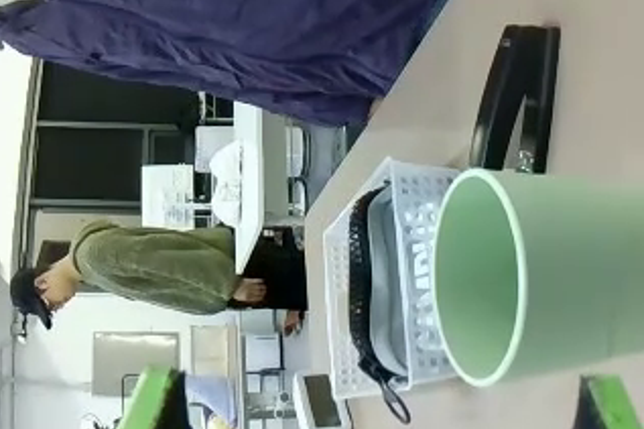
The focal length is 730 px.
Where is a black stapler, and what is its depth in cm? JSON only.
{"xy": [523, 74], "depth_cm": 51.4}
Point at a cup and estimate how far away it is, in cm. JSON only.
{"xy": [563, 273], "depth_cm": 25.1}
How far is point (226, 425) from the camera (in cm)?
254.2
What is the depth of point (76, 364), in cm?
517.3
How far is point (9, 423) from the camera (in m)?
4.800
